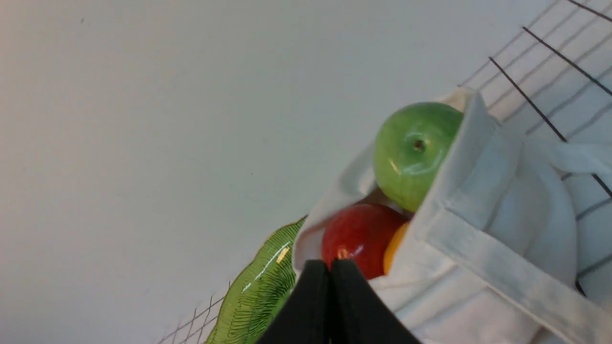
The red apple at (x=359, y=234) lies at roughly 35.4 cm from the camera.
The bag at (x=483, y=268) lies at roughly 27.3 cm from the camera.
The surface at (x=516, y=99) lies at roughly 42.8 cm from the camera.
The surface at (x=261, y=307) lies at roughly 52.9 cm from the camera.
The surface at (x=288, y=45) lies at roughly 52.9 cm from the camera.
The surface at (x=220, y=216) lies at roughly 67.4 cm from the camera.
